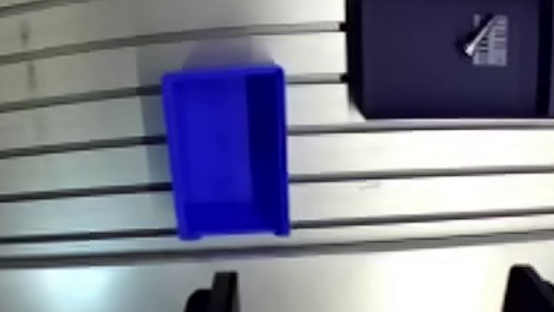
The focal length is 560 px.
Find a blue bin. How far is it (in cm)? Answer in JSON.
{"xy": [221, 101], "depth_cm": 52.2}
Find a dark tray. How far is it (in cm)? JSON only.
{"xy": [416, 78], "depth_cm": 51.2}
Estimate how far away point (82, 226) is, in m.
0.57
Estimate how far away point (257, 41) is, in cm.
50.4
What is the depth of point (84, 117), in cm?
52.8
